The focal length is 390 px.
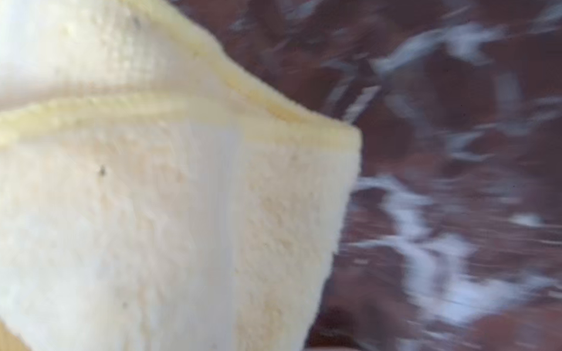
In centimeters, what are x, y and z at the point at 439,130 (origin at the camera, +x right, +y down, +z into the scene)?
(5.8, -1.6, 18.5)

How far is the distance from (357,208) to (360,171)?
1.5cm

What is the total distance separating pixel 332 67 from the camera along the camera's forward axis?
17.5 centimetres

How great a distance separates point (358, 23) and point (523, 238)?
106 mm

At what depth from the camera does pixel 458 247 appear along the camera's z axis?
0.638ft

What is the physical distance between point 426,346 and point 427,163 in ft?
0.25

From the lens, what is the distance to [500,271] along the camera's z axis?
0.20 m

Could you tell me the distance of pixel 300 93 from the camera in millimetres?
175

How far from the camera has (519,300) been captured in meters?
0.20

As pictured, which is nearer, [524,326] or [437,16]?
[437,16]

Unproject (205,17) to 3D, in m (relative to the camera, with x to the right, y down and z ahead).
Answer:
(-0.032, -0.061, 0.164)

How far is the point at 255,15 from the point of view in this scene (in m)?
0.17

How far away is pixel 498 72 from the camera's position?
184 mm

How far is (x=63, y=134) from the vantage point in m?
0.06

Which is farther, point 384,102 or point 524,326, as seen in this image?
point 524,326

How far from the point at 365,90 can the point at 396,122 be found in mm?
18

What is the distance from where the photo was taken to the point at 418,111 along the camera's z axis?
183 mm

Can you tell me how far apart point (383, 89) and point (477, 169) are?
0.05 metres

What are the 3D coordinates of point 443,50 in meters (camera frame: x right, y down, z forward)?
(0.058, -0.045, 0.180)

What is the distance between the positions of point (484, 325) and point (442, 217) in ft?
0.16
